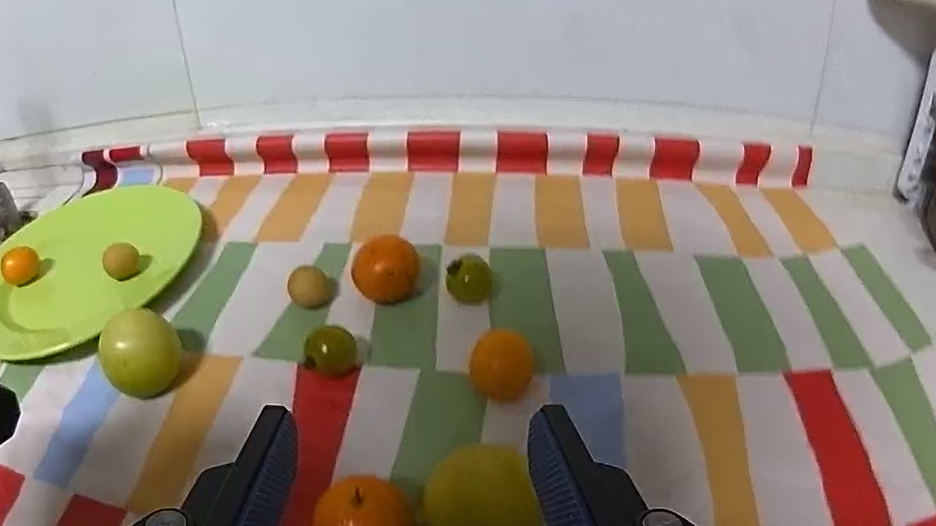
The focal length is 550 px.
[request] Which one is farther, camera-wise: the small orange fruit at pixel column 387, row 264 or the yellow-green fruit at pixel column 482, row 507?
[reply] The small orange fruit
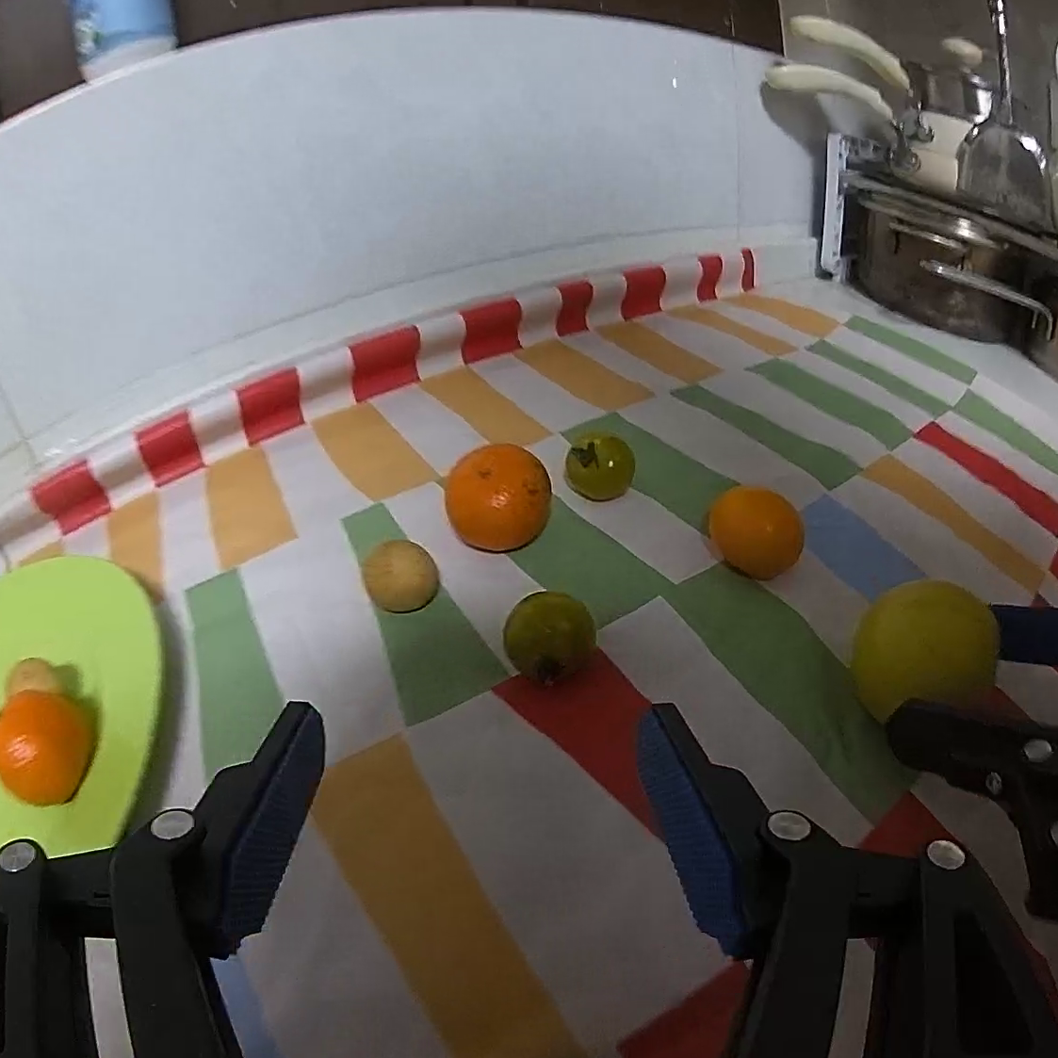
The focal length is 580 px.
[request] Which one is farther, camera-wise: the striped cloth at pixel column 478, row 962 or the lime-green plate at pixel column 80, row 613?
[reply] The lime-green plate
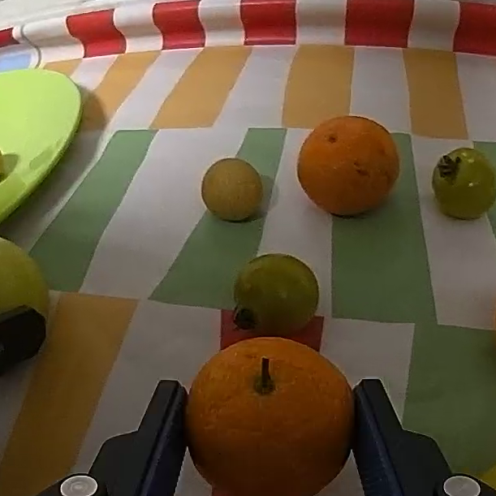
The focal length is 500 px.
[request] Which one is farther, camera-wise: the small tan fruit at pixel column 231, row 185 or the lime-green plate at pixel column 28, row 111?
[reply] The lime-green plate
